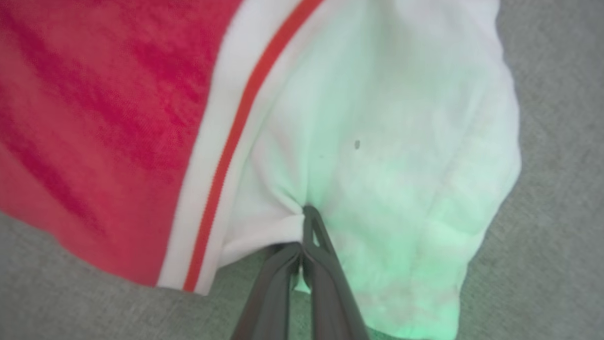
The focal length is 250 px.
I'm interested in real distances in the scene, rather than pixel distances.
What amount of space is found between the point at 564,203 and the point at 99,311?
0.605 ft

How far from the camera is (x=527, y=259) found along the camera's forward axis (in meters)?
0.098

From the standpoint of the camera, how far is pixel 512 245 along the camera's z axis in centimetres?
9.6

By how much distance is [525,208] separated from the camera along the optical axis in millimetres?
96

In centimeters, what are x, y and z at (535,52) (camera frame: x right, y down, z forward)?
(9.1, -4.6, 9.4)

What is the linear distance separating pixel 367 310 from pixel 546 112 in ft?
0.341

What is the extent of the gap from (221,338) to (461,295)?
93mm

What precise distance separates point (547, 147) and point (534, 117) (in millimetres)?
14

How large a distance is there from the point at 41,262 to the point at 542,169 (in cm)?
18.9

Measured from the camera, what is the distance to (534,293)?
9.9 centimetres

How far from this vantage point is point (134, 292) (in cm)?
8.3

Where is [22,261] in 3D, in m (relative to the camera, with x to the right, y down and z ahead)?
(-0.097, 0.032, 0.078)

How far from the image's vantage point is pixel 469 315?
0.096 m

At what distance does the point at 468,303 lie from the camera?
0.096 m

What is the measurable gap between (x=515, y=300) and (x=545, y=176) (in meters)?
0.051

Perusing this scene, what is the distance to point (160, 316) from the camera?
85mm

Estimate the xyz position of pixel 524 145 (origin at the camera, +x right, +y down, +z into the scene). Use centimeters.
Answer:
(8.6, -0.9, 9.5)

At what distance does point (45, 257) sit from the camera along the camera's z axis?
7.9 centimetres
